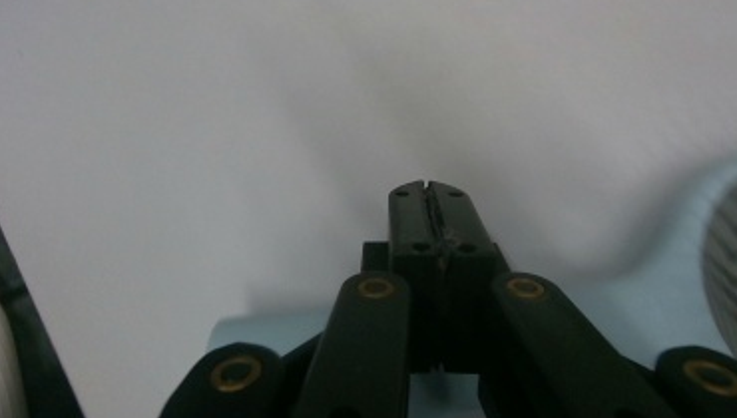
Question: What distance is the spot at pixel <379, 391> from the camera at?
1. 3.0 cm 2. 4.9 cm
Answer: 2

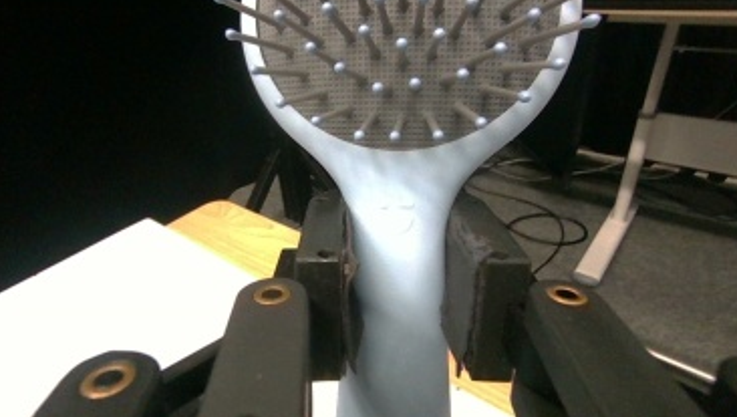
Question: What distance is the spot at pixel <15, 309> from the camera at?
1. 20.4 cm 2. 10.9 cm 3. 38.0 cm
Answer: 3

